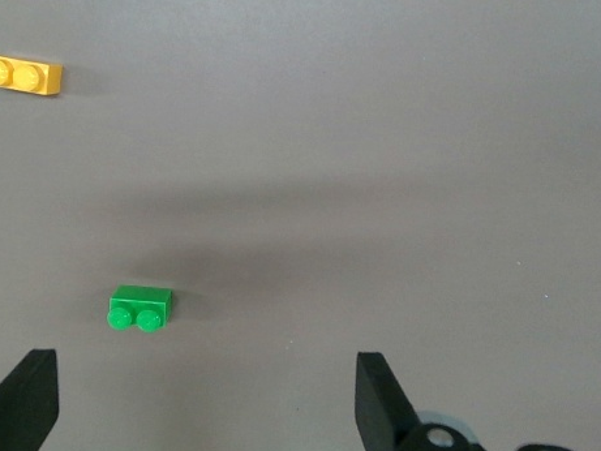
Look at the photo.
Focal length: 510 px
Query: I'm curious how long the green two-stud brick is. Report lengths in cm.
Result: 6.7 cm
